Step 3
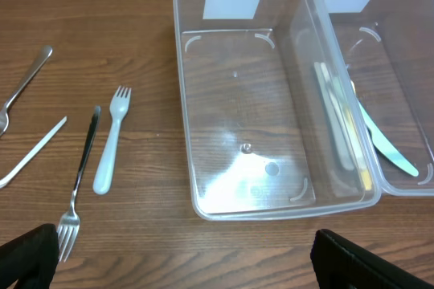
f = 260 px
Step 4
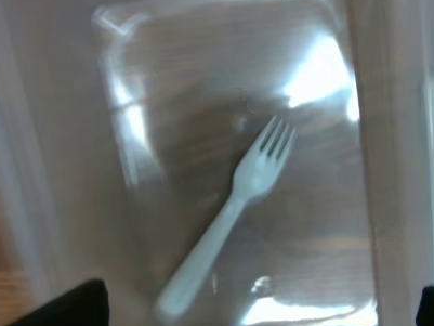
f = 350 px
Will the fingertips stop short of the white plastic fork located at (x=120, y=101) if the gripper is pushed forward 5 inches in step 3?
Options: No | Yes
Yes
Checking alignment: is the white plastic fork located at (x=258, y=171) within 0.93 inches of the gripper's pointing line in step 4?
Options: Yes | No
No
